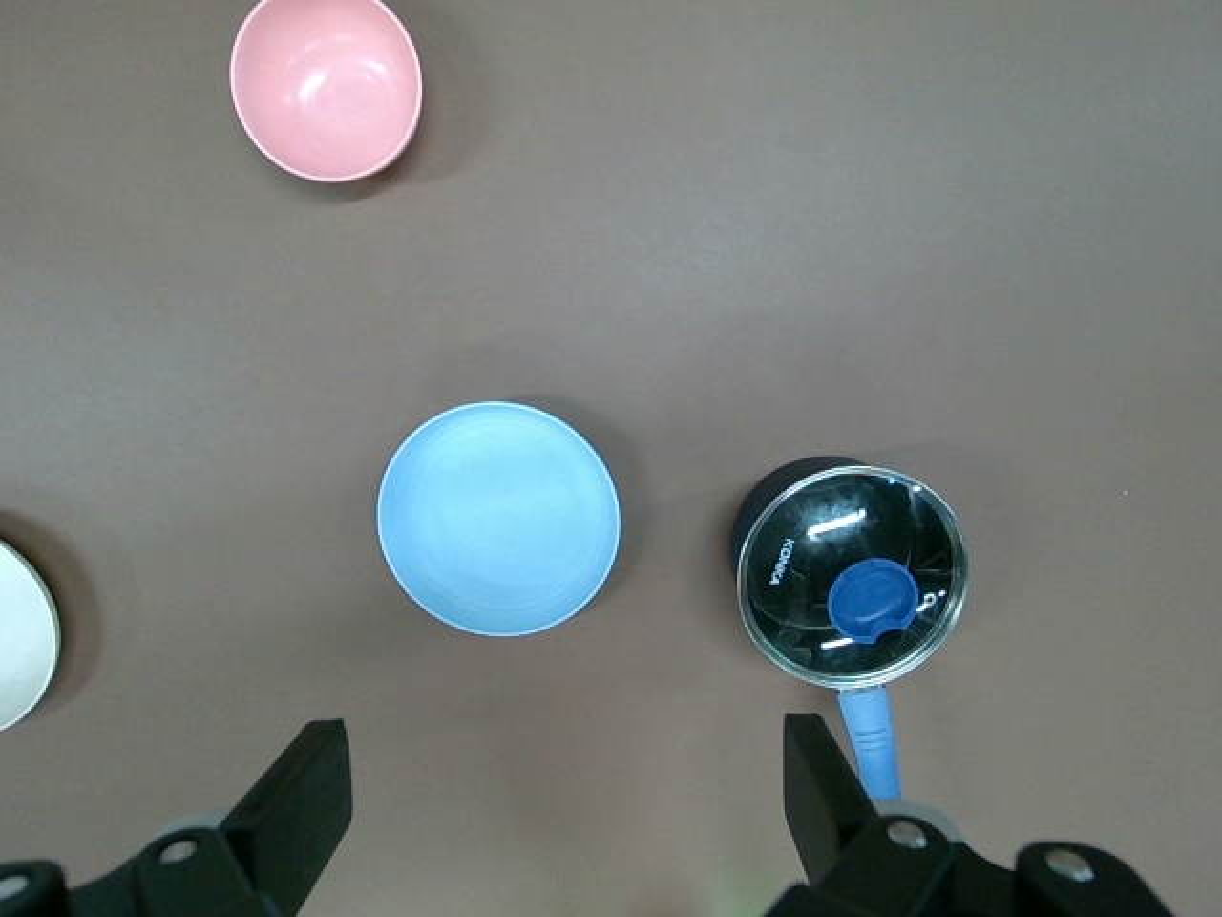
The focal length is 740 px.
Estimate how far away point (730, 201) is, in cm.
57.8
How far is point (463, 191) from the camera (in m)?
0.580
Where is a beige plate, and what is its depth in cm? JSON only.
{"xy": [18, 640], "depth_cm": 61.4}
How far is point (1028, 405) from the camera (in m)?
0.601
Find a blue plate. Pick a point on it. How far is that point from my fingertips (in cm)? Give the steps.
Where the fingertips would meet: at (567, 730), depth: about 16.4 cm
Blue plate: at (499, 518), depth: about 62.1 cm
Forward = object depth - fingertip depth = 62.1 - 16.4 = 45.7 cm
Right of the fingertips: about -8.7 cm
Down from the fingertips: about -1.2 cm
Total distance = sqrt(forward^2 + right^2 + down^2) = sqrt(45.7^2 + (-8.7)^2 + (-1.2)^2) = 46.5 cm
